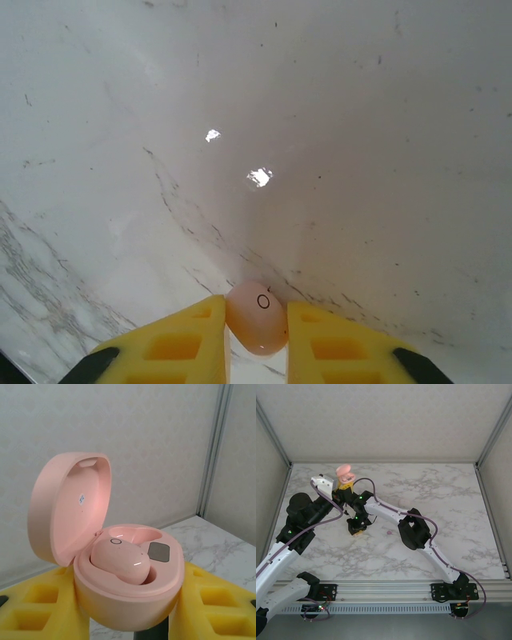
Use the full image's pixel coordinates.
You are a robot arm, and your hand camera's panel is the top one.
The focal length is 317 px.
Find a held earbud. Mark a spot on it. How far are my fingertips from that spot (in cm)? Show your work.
Where the fingertips would meet: at (256, 314), depth ≈ 9.3 cm
Held earbud: at (257, 308), depth ≈ 8.8 cm
Forward = object depth - fingertip depth = 8.8 - 9.3 = -0.5 cm
Right of the fingertips ≈ 0.0 cm
Down from the fingertips ≈ -0.4 cm
Straight-line distance = sqrt(forward^2 + right^2 + down^2) = sqrt((-0.5)^2 + 0.0^2 + (-0.4)^2) = 0.6 cm
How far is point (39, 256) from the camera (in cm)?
14.7
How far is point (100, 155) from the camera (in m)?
0.102
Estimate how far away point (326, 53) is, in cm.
6.2
